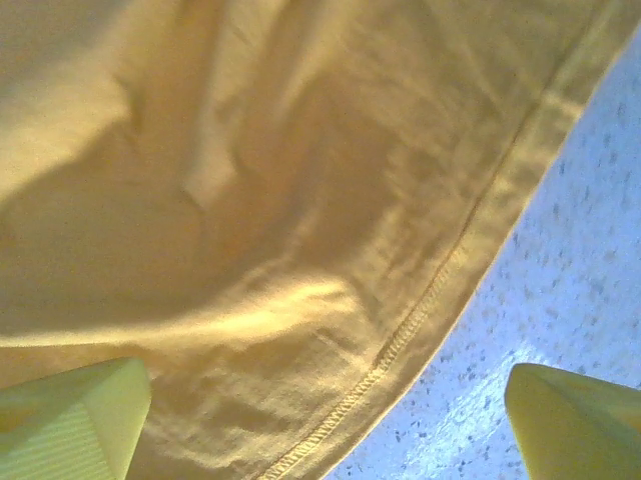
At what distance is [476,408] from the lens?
0.181m

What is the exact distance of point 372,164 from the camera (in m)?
0.198

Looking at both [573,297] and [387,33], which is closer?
[573,297]

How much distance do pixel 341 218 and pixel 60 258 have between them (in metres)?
0.145

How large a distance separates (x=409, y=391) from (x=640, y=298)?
4.73 inches

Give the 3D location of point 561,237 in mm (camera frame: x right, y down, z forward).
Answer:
(119, -1, 191)

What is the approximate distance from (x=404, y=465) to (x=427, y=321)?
2.65 inches

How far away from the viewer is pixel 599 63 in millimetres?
202

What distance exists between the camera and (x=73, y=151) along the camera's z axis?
0.204 metres

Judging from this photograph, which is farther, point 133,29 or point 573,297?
point 133,29

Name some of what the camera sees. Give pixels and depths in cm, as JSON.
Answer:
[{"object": "stitched hem", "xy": [422, 320], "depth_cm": 18.7}]

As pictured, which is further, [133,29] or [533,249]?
[133,29]

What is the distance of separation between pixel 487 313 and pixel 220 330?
129mm

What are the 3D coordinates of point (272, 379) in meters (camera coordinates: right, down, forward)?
(-0.023, 0.067, 0.185)

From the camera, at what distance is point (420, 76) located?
20.4 centimetres

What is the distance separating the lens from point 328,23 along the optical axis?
0.209m

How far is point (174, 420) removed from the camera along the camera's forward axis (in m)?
0.185

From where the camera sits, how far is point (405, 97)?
0.202 m
